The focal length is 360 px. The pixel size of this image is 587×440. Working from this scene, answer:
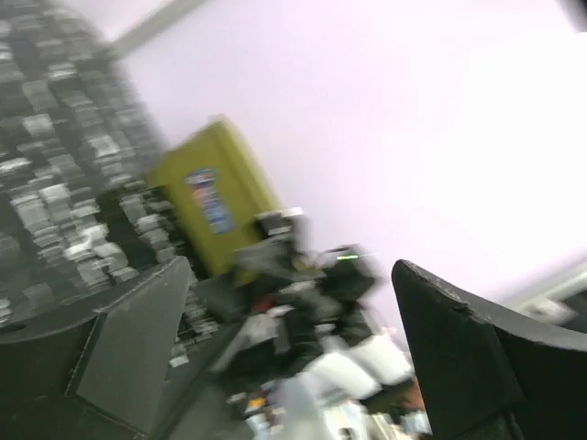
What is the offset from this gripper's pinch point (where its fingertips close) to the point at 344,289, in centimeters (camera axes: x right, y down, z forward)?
(6.9, 7.0, 33.5)

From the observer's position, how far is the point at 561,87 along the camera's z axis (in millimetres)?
787

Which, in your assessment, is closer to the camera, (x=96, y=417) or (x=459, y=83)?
(x=96, y=417)

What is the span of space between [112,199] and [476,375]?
0.536m

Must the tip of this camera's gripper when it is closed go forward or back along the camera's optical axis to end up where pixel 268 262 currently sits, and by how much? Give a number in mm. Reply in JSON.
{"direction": "forward", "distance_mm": 247}

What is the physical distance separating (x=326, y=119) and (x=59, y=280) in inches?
26.33

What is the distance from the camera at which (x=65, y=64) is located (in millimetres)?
604

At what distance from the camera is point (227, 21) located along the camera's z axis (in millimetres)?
875

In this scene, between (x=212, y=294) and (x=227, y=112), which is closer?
(x=212, y=294)

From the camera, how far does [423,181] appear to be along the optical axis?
837 mm

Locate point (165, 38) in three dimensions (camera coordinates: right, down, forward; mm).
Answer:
(-325, -466, 889)

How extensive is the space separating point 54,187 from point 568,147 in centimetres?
98.0

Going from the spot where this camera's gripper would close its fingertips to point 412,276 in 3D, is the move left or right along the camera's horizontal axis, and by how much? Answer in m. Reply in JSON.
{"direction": "right", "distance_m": 0.045}

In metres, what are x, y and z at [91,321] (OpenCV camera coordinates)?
(-0.047, 0.023, 0.082)

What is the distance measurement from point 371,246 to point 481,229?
25.5 cm

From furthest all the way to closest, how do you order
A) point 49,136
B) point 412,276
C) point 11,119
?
1. point 49,136
2. point 11,119
3. point 412,276

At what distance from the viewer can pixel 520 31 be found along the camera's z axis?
0.791 metres

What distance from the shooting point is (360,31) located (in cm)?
84.0

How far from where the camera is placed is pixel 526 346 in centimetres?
6.7

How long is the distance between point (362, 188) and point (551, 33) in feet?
1.751

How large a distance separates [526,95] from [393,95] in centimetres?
29.0

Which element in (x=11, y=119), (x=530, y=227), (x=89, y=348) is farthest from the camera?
(x=530, y=227)

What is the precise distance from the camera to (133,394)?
10.1 cm

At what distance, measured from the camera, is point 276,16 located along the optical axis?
863mm

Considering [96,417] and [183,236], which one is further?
[183,236]

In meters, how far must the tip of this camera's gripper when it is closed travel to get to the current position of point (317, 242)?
0.727

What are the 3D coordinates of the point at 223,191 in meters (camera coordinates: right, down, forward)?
(-0.125, -0.056, 0.624)
